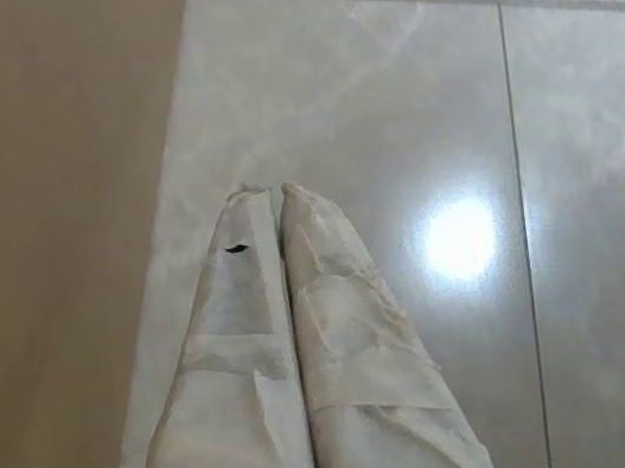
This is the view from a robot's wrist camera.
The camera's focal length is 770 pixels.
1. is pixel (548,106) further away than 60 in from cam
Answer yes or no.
No.
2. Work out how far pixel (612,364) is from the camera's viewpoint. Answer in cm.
Roughly 80.0 cm.
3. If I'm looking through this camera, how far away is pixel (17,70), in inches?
Maybe 15.6 in.
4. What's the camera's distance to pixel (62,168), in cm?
Its depth is about 48.6 cm.
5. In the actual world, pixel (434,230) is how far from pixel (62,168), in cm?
Somewhere around 47.6 cm.
